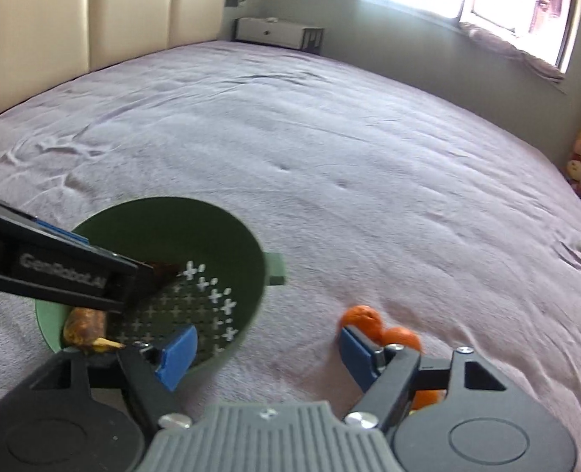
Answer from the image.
How much distance separates the camera from point (21,312)? A rough figure will do.
~24 cm
How far off is point (181,42) from whoever took this picture? A rough figure will do.
~129 cm
How far from the camera would you say point (346,322) is? A rough figure will do.
~28 cm
Which is the closer of the two, point (175,287) or point (387,52)?
point (175,287)
